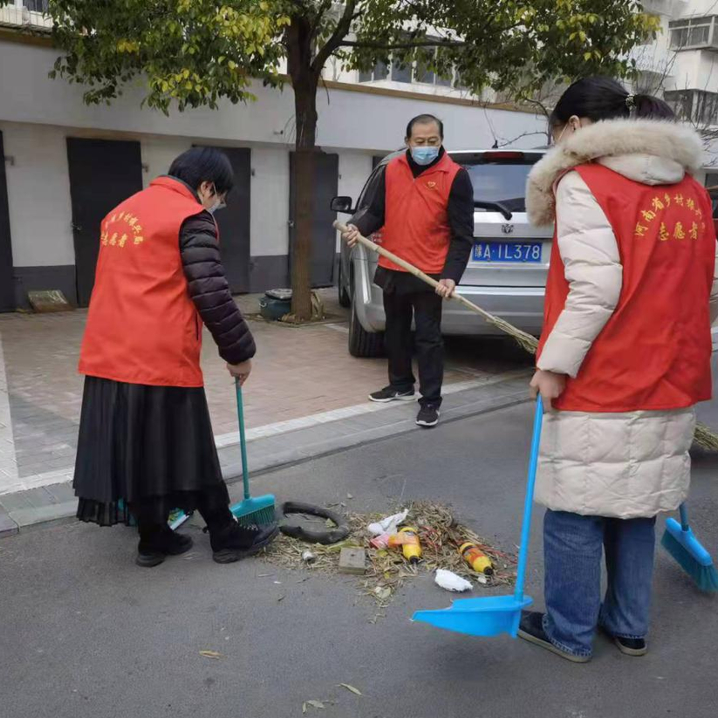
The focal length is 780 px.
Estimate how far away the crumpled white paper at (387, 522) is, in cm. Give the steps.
Endpoints: (367, 530), (408, 512)
Physical size: about 21.1 cm
Apparent size = sqrt((408 - 367)^2 + (530 - 512)^2) = 45 px
Distance from the camera = focal length * physical size / apparent size = 780 * 21.1 / 45 = 365.7 cm
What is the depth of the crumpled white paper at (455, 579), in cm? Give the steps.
Endpoints: (434, 574), (472, 589)
Physical size: about 16.6 cm
Apparent size = sqrt((472 - 434)^2 + (589 - 574)^2) = 41 px
Distance from the camera = focal length * physical size / apparent size = 780 * 16.6 / 41 = 315.8 cm
